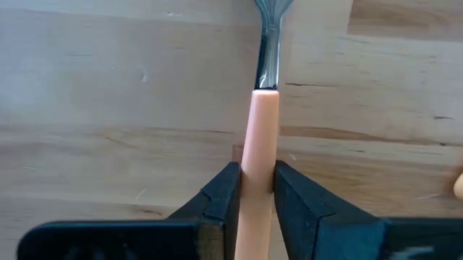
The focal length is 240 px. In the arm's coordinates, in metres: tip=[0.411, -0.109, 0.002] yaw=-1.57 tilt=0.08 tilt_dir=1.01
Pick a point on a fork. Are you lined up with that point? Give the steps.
Fork: at (258, 141)
Where the gripper would land: (258, 170)
Gap right in the image ≈ -0.001 m
Gap up in the image ≈ 0.017 m
Image right, in the arm's axes = (cos(yaw), sin(yaw)) = (cos(-1.57), sin(-1.57)) = (0.001, -1.000)
Image up, in the arm's axes = (-sin(yaw), cos(yaw)) = (1.000, 0.001)
Move = gap right × image right + gap up × image up = -0.001 × (0.001, -1.000) + 0.017 × (1.000, 0.001) = (0.017, 0.001) m
New position = tip + move = (0.411, -0.109) + (0.017, 0.001) = (0.428, -0.108) m
Distance to move = √(0.017² + 0.001²) = 0.017 m
Lined up (within 0.02 m)? 0.017 < 0.02, so yes
